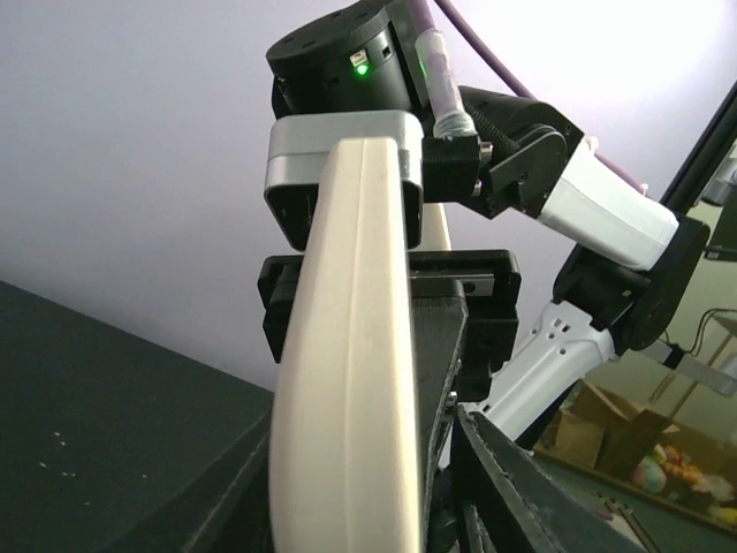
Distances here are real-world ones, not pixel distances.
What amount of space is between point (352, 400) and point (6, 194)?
0.810 metres

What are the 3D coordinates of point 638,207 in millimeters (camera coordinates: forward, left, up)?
(345, -206, 55)

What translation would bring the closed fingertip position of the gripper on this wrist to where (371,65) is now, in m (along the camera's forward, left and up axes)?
(0.089, 0.000, 0.121)

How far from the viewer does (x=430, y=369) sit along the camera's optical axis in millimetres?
144

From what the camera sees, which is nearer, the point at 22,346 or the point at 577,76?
the point at 22,346

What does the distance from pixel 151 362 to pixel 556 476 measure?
268.5 cm

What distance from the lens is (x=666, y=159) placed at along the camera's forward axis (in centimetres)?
64.4

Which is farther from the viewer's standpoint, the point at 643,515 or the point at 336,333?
the point at 643,515

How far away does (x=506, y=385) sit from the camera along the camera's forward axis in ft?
1.359

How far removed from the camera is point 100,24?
1.954ft

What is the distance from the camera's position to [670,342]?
68.9 cm

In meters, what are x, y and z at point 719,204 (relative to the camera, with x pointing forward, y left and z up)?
(0.637, -0.498, 0.107)

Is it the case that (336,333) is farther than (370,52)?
No

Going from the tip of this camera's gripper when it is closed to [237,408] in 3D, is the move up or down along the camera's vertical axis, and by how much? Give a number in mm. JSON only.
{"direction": "down", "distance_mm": 140}

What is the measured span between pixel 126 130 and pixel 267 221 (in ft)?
0.766

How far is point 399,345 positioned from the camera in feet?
0.226

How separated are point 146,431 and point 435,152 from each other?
1.646ft

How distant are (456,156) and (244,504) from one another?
0.098 metres

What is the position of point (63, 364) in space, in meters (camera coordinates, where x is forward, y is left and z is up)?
(0.531, 0.363, -0.101)

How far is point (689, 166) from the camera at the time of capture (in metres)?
0.640

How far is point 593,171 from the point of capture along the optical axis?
11.86 inches

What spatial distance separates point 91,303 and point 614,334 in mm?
724

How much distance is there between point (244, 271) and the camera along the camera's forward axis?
698 mm

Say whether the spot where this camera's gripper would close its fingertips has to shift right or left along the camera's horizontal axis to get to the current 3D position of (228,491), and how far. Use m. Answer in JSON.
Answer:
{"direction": "left", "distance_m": 0.022}

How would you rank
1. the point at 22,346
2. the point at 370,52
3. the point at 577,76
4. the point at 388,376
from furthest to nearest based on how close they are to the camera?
1. the point at 577,76
2. the point at 22,346
3. the point at 370,52
4. the point at 388,376

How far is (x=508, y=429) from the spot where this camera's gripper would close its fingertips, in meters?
0.358

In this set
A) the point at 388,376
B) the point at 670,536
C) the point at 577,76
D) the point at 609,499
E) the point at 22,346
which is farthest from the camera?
the point at 670,536
